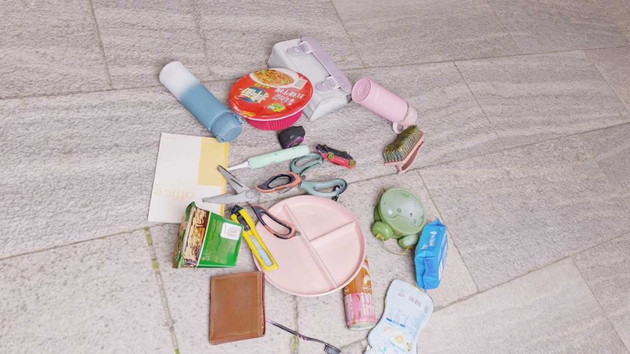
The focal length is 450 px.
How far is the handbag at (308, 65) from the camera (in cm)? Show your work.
Edges: (284, 41), (336, 109)
Physical size across the view: about 21.6 cm
Size in the image = sqrt((336 - 284)^2 + (109 - 41)^2) = 86 px
Distance = focal length * physical size / size in the image = 450 * 21.6 / 86 = 113.0 cm
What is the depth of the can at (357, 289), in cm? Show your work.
Edges: (364, 260), (373, 327)
Physical size across the view: about 13.7 cm
Size in the image = sqrt((373 - 364)^2 + (327 - 260)^2) = 68 px
Distance = focal length * physical size / size in the image = 450 * 13.7 / 68 = 90.7 cm
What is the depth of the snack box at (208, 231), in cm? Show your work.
Edges: (178, 235), (242, 235)
Physical size across the view: about 11.8 cm
Size in the image = 242 - 178 = 64 px
Distance = focal length * physical size / size in the image = 450 * 11.8 / 64 = 83.0 cm
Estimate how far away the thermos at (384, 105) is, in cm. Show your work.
Edges: (355, 82), (411, 125)
Physical size across the view: about 17.8 cm
Size in the image = sqrt((411 - 355)^2 + (125 - 82)^2) = 71 px
Distance = focal length * physical size / size in the image = 450 * 17.8 / 71 = 112.8 cm
